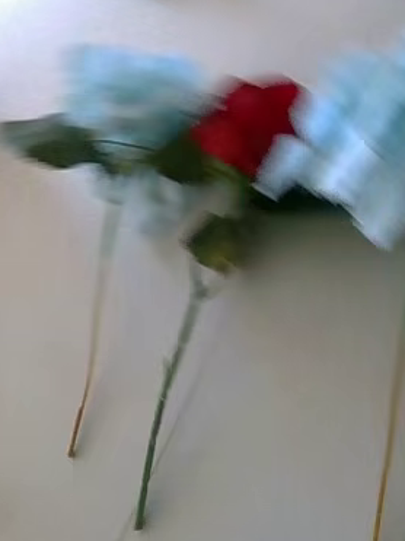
64 cm: is pixel x=335, y=156 farther than that from the camera? Yes or no?

No

Compute the depth of pixel x=359, y=29 in camera coordinates. Answer in centimetres. A rough figure will do. Reply in plain English.

Approximately 42 cm.

Is pixel x=195, y=279 nearer to the camera than pixel x=382, y=99, or the other way round? Reply in plain English.

Pixel x=382, y=99, I think.

Pixel x=105, y=279 is how far from the camera (centimetres)? A rough figure will do. Reply in plain English.

48 cm.

How far back from the lens is pixel x=3, y=184 (centimetres)? A rough figure will do. Reply in plain English.

Roughly 63 cm from the viewpoint.

Distance from pixel x=3, y=184 to pixel x=105, y=279 (centimetres)? A rough figure will do. Reply in plain English.

I get 23 cm.

What is the true 3D distance from pixel x=195, y=279 to pixel x=335, y=156 (centimetres)? A rough figure will do. Reply in plain English.

17 cm or so.

